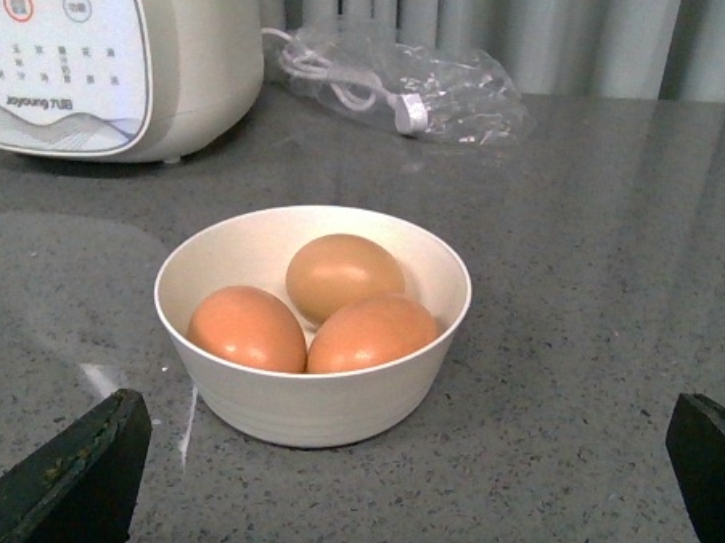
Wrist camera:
[INFO] range delta the point at [240, 74] minus the round white bowl at pixel [311, 396]: 26.2 centimetres
[INFO] closer to viewer the point at [188, 497] vs the point at [15, 307]: the point at [188, 497]
[INFO] farther from camera (the point at [12, 87] vs the point at [277, 336]): the point at [12, 87]
